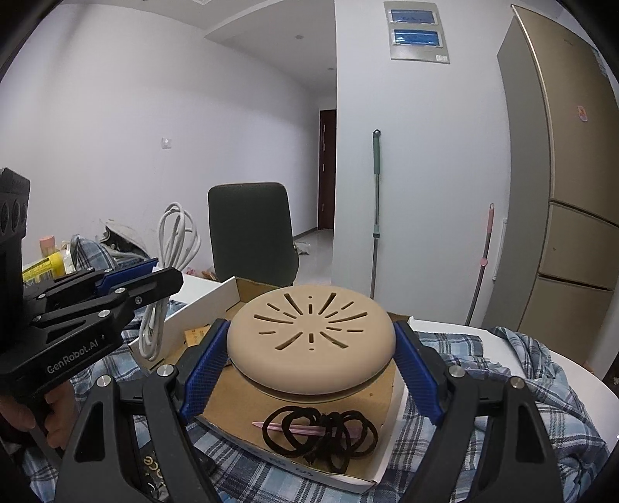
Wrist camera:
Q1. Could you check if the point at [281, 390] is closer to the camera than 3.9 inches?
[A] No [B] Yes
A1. [B]

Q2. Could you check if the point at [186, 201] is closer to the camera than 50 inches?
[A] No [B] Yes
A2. [A]

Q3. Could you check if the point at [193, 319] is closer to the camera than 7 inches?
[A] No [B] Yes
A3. [A]

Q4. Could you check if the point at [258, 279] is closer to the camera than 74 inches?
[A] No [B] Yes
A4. [B]

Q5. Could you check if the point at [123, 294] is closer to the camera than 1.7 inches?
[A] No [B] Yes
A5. [A]

